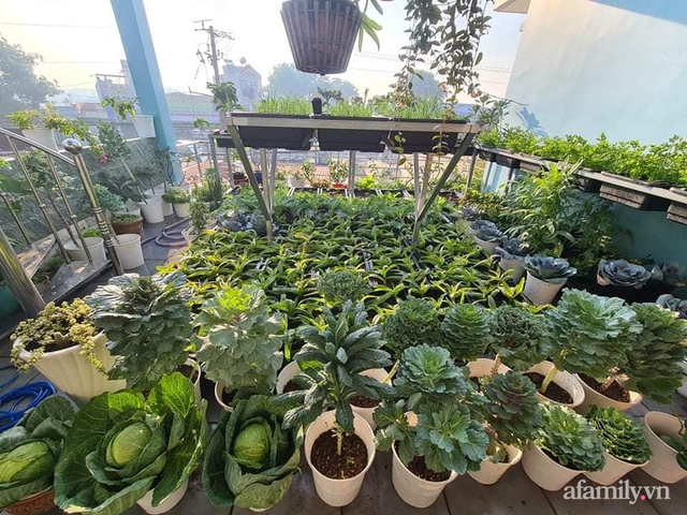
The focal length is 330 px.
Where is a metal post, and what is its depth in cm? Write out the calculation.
Location: (92, 200)
Endpoints: (70, 137), (120, 274)
Apparent span = sqrt((120 - 70)^2 + (274 - 137)^2) = 146 px
Physical span ≈ 79.4 cm
Distance from the camera = focal length * physical span / apparent span = 330 * 79.4 / 146 = 179.5 cm
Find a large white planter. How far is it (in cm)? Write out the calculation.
Location: (77, 371)
Endpoints: (19, 356), (123, 381)
Apparent span = sqrt((123 - 19)^2 + (381 - 356)^2) = 107 px
Physical span ≈ 36.9 cm
Distance from the camera = focal length * physical span / apparent span = 330 * 36.9 / 107 = 113.8 cm
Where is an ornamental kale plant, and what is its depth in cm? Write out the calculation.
Location: (144, 325)
Endpoints: (136, 274), (150, 386)
Apparent span = sqrt((150 - 136)^2 + (386 - 274)^2) = 113 px
Physical span ≈ 35.5 cm
Distance from the camera = focal length * physical span / apparent span = 330 * 35.5 / 113 = 103.7 cm
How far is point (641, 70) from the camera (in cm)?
209.4
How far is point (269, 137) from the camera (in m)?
1.717
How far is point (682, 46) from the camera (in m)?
1.865
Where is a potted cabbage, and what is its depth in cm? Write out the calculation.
Location: (251, 455)
Endpoints: (232, 505), (274, 397)
Apparent span = sqrt((274 - 232)^2 + (505 - 397)^2) = 116 px
Physical span ≈ 32.5 cm
Distance from the camera = focal length * physical span / apparent span = 330 * 32.5 / 116 = 92.5 cm
